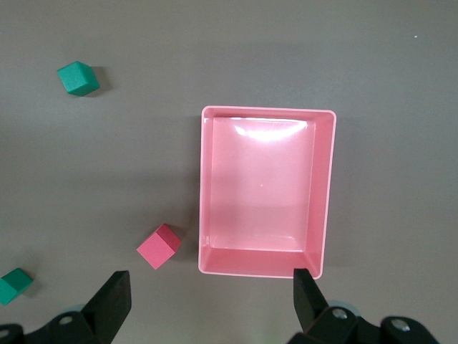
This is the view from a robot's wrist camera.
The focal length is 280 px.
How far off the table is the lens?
The camera is at 23.8 inches.
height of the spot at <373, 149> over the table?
It's 0.0 inches up.
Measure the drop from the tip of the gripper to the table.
I'd estimate 17.8 inches.
